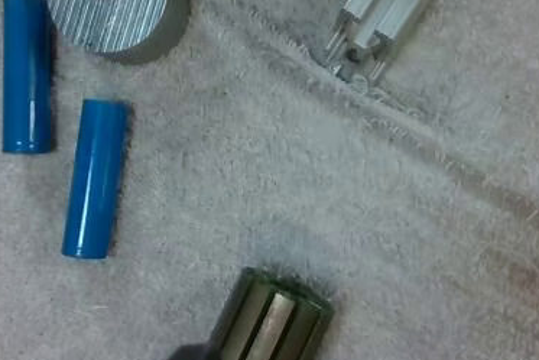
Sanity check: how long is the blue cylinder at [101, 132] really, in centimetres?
6.2 centimetres

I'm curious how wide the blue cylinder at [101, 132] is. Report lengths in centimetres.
1.8 centimetres

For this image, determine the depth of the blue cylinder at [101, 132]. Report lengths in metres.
0.351 metres

